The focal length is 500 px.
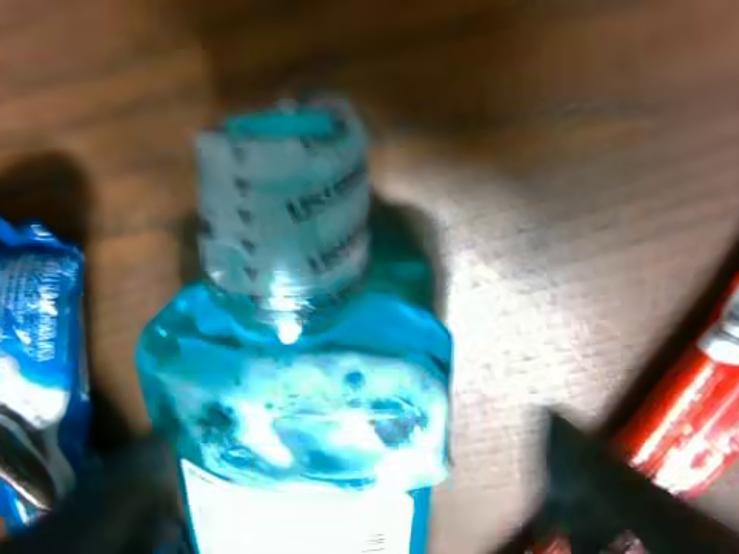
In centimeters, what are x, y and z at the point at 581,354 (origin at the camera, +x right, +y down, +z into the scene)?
(5.3, 2.0, 12.8)

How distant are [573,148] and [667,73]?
0.068ft

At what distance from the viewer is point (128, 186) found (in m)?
0.119

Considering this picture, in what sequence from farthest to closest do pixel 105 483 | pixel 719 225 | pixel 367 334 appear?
pixel 719 225 > pixel 367 334 > pixel 105 483

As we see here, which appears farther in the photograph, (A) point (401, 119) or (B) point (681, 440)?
(B) point (681, 440)

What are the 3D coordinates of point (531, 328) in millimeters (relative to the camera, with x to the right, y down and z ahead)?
(40, 13, 126)

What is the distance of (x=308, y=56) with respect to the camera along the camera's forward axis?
0.334 ft

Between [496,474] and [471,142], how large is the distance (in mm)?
99

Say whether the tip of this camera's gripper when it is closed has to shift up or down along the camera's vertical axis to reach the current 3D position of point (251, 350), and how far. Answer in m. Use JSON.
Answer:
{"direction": "up", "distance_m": 0.022}

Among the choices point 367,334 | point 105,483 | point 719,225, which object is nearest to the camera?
point 105,483

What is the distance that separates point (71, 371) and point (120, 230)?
40mm

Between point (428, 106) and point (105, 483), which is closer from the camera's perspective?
point (105, 483)

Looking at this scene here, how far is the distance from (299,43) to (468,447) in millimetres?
115

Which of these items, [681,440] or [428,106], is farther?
[681,440]

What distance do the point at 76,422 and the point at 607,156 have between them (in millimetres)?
152

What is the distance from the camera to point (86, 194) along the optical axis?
12.1 centimetres

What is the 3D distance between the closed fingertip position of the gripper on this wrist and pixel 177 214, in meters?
0.071

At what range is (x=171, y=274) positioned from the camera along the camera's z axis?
0.129 m

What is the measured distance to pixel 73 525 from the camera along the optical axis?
58 millimetres

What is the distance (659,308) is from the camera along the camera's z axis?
4.74 inches

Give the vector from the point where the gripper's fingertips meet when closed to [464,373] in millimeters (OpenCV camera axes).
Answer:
(30, -9, 39)

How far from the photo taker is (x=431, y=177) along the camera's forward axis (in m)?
0.111

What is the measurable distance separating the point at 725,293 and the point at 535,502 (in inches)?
3.21

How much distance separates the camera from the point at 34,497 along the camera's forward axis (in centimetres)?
13.0

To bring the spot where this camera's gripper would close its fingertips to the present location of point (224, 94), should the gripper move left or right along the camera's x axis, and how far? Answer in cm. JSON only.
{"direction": "left", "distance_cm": 2.7}

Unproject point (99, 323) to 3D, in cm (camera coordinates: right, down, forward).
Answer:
(-7.8, 1.3, 13.9)

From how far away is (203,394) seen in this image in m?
0.089
